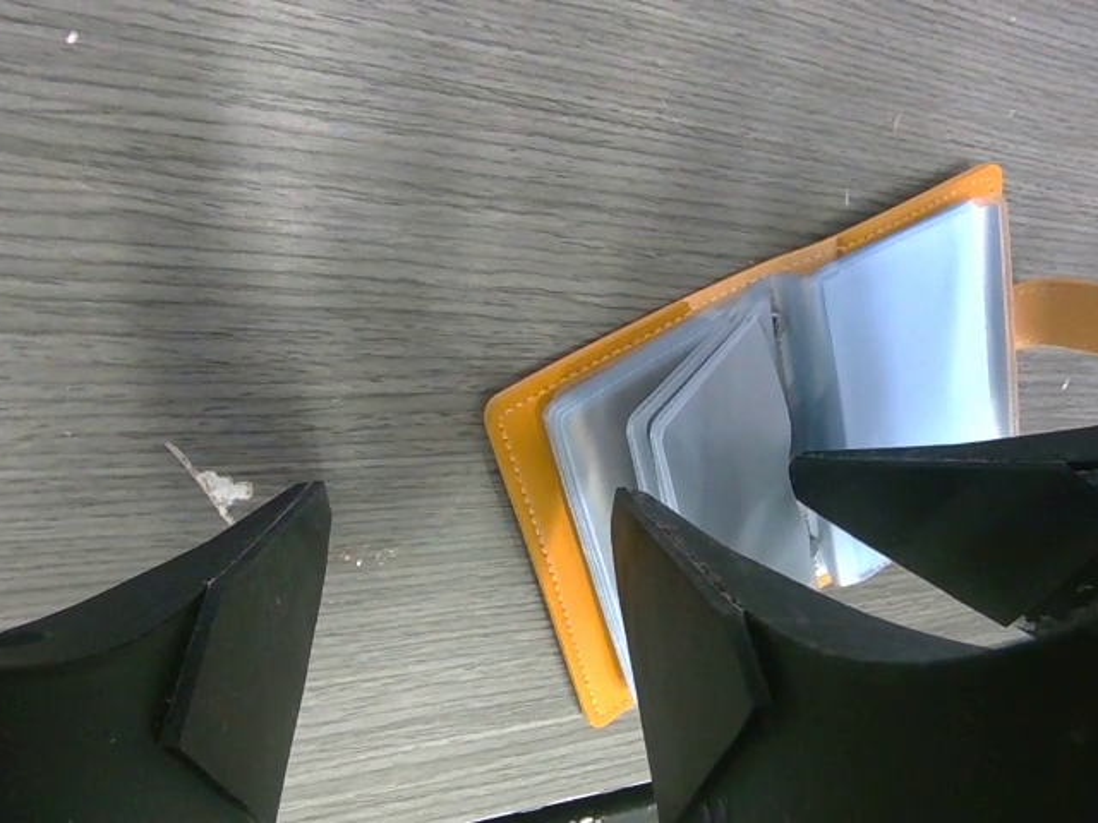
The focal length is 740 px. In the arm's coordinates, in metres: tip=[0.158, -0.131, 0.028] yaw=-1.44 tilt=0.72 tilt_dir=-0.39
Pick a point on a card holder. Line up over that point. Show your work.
Card holder: pixel (534, 498)
Spot straight below the gripper: (433, 475)
Gap right in the picture ≈ 0.023 m
Gap up in the picture ≈ -0.008 m
Picture right, in the arm's axes = (cos(yaw), sin(yaw)) = (cos(-1.44), sin(-1.44)) = (0.130, -0.991)
Picture up, in the arm's axes = (-sin(yaw), cos(yaw)) = (0.991, 0.130)
Move = gap right × picture right + gap up × picture up = 0.023 × (0.130, -0.991) + (-0.008) × (0.991, 0.130) = (-0.005, -0.024) m
New position = tip + move = (0.158, -0.131) + (-0.005, -0.024) = (0.153, -0.155) m
Length of the move = √((-0.005)² + (-0.024)²) = 0.025 m
Lined up before the move (within 0.02 m)? 0.025 ≥ 0.02, so no
